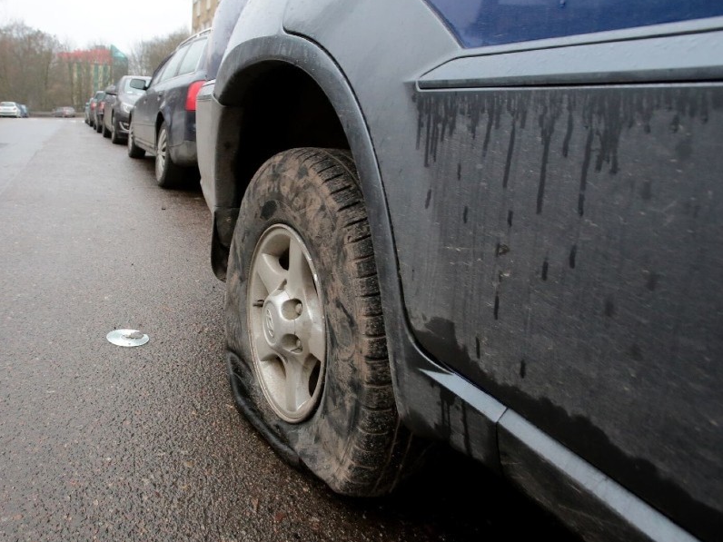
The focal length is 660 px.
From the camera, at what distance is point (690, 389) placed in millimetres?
861

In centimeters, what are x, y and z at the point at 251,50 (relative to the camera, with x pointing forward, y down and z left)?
(210, -70, 35)

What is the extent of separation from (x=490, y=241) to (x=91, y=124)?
28.9 meters

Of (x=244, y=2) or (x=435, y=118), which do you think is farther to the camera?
(x=244, y=2)

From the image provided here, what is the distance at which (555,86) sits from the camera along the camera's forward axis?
1.03m

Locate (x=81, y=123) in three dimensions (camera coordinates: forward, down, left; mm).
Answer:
(31827, -7045, 13419)

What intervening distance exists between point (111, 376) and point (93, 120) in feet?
83.5

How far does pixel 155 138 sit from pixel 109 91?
258 inches

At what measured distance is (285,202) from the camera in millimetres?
1903

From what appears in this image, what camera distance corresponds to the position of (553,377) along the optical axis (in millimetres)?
1072

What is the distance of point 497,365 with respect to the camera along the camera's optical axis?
3.91 ft

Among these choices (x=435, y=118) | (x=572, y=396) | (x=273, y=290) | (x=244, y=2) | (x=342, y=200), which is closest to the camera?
(x=572, y=396)

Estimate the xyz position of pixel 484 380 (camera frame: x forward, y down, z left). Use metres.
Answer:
(1.23, 0.21, -0.23)

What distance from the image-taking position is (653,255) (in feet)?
2.92

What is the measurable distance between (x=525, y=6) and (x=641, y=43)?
26 cm

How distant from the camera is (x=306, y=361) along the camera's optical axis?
6.38ft

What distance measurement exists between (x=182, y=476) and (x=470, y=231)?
126 centimetres

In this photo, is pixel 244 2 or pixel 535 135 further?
pixel 244 2

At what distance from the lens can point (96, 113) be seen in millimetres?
21724

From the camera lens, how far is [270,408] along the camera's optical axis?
2115mm

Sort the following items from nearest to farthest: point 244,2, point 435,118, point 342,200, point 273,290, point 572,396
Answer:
point 572,396 < point 435,118 < point 342,200 < point 273,290 < point 244,2

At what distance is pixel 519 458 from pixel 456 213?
0.46m
